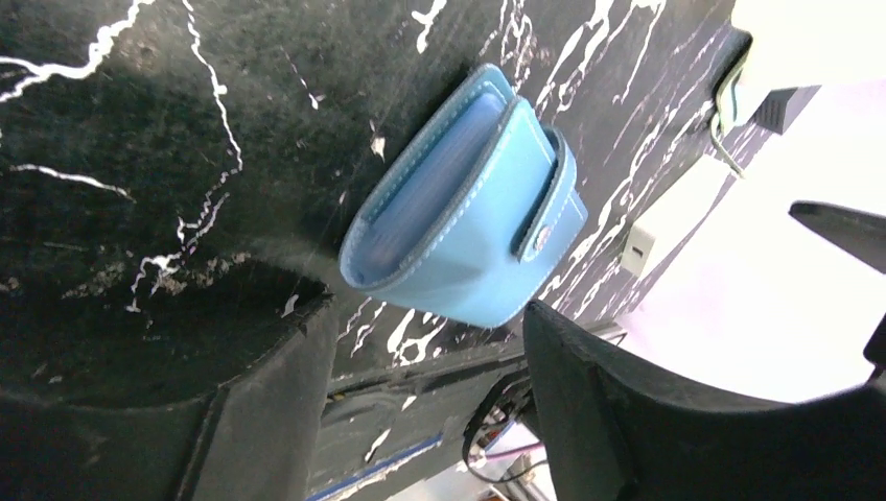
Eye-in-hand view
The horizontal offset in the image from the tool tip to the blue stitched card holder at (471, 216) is 1.3 centimeters to the right.
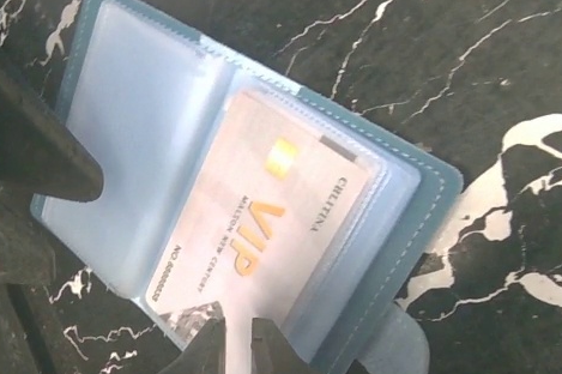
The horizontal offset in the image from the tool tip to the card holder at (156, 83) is 2.8 centimeters to the left.
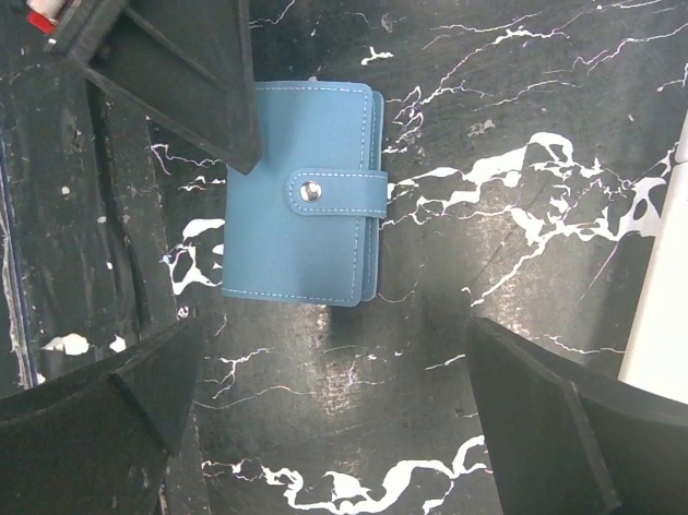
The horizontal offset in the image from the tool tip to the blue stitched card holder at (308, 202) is 1.1 centimeters to the left.
